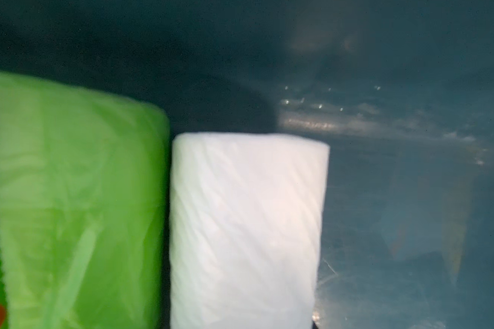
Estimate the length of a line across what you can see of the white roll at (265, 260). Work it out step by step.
Physical size ≈ 3.9 cm
Edges: (170, 258), (318, 262)
Size in pixels = √((318 − 170)² + (262 − 258)²) = 148 px
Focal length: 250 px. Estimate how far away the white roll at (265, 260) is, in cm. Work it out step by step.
Distance from the camera = focal length × physical size ÷ size in pixels = 250 × 3.9 ÷ 148 = 6.6 cm
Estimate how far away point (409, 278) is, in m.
0.111
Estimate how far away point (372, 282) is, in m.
0.110
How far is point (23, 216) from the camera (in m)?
0.055
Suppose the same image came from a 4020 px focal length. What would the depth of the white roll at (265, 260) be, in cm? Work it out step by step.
Distance from the camera = focal length × physical size ÷ size in pixels = 4020 × 3.9 ÷ 148 = 105.9 cm
